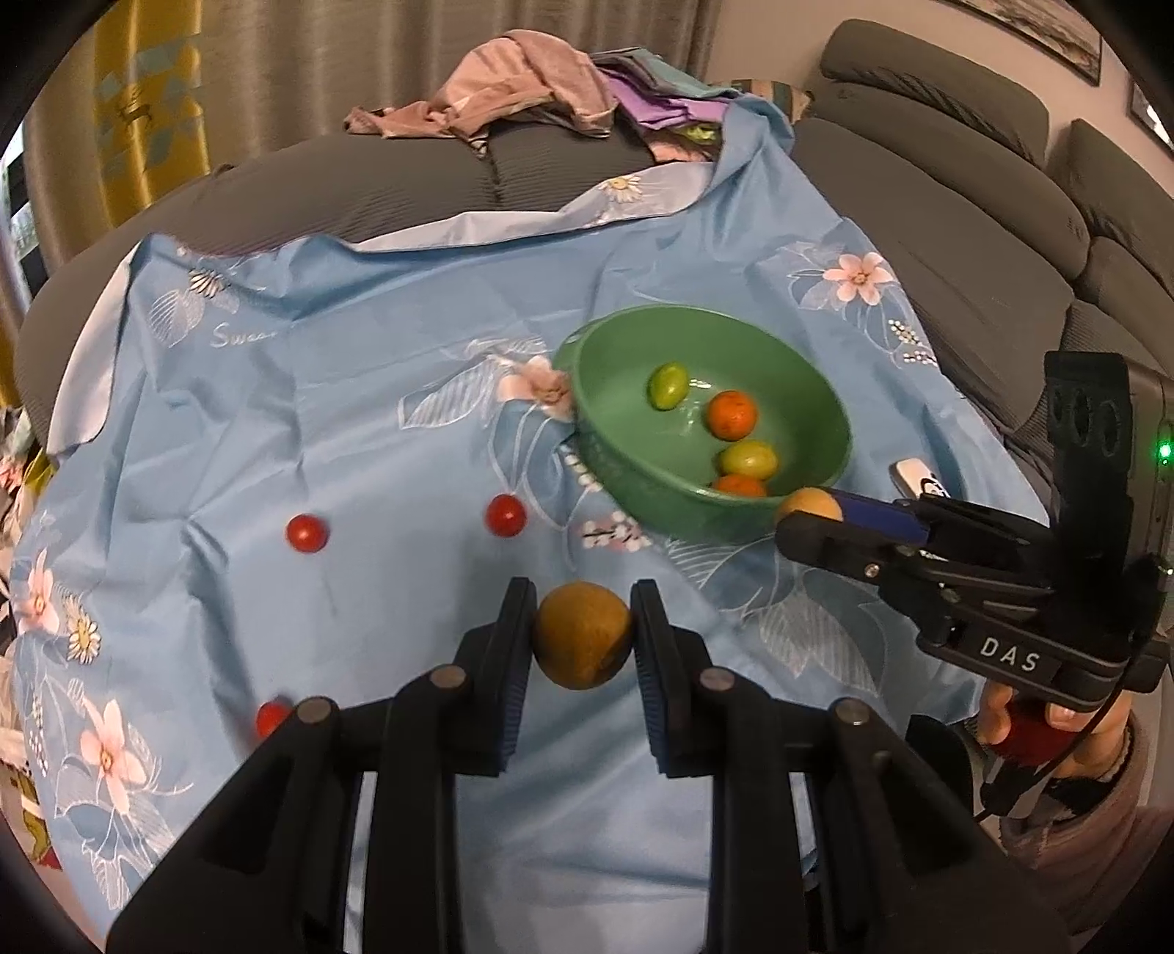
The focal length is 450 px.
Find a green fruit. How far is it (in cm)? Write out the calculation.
Pixel: (666, 384)
Edge pixels: (668, 362), (668, 410)
Span in pixels = 410 - 362 = 48 px
Physical span ≈ 4.2 cm
Distance from the camera = focal length · physical span / span in pixels = 450 · 4.2 / 48 = 39.4 cm
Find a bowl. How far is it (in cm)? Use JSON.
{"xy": [608, 352], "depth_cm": 34.3}
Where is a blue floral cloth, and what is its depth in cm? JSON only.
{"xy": [382, 410], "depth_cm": 31.4}
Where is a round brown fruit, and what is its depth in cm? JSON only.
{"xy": [582, 644], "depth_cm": 9.8}
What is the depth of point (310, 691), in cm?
20.8
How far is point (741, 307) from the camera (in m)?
0.541
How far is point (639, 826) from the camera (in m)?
0.180
